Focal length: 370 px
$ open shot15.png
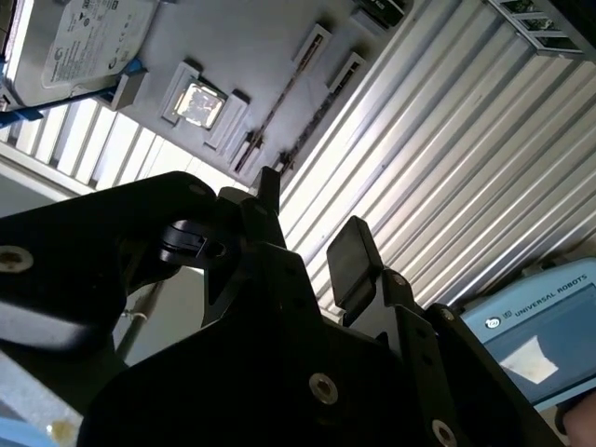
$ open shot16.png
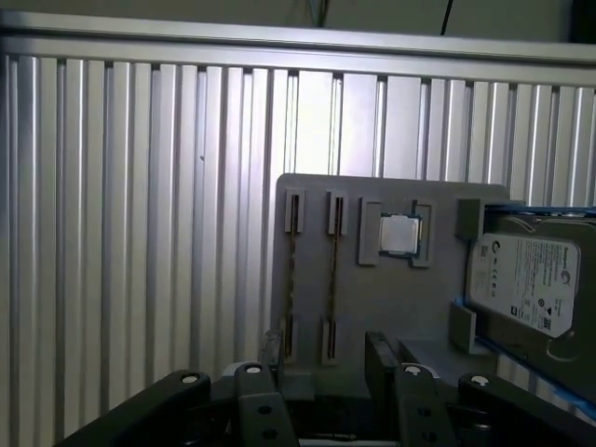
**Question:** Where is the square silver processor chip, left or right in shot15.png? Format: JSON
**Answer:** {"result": "left"}

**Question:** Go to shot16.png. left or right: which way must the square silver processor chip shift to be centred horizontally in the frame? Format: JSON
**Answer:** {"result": "left"}

